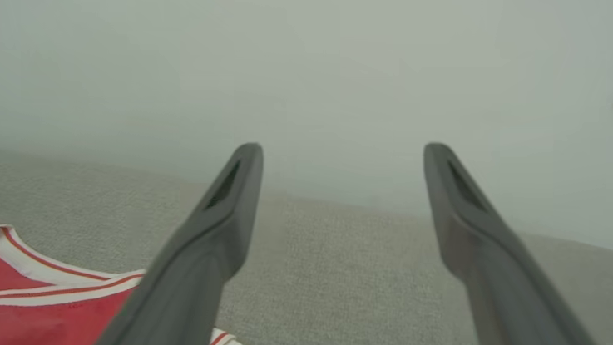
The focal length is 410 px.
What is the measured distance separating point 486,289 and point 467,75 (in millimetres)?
500

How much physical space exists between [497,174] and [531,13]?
224mm

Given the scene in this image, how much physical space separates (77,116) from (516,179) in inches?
27.49

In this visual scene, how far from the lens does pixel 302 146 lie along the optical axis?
0.616 meters

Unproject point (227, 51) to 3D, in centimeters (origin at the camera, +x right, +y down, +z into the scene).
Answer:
(-11.3, -17.4, 57.7)

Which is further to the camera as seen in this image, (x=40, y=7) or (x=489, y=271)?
(x=40, y=7)

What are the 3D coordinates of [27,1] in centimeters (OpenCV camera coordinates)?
(-42.9, -26.3, 62.1)

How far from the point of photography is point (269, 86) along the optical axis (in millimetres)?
586

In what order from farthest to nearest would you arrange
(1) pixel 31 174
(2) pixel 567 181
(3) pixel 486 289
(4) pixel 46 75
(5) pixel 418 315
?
(4) pixel 46 75, (2) pixel 567 181, (1) pixel 31 174, (5) pixel 418 315, (3) pixel 486 289

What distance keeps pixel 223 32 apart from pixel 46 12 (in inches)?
11.37

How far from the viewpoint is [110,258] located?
341mm

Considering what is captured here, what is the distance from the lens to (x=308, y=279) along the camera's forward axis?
1.089 feet

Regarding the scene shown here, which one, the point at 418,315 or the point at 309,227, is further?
the point at 309,227

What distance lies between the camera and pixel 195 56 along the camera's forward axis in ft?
1.945

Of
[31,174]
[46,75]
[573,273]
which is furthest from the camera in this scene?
[46,75]

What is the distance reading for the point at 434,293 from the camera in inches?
12.95

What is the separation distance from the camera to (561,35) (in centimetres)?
46.5

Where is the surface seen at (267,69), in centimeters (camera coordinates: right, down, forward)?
(-5.5, -14.8, 57.5)

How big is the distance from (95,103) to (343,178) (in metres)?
0.418

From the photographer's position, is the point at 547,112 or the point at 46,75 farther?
the point at 46,75

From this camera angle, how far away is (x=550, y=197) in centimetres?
55.9

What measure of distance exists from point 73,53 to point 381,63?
47.8 centimetres

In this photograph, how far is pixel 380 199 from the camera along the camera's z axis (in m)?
0.623
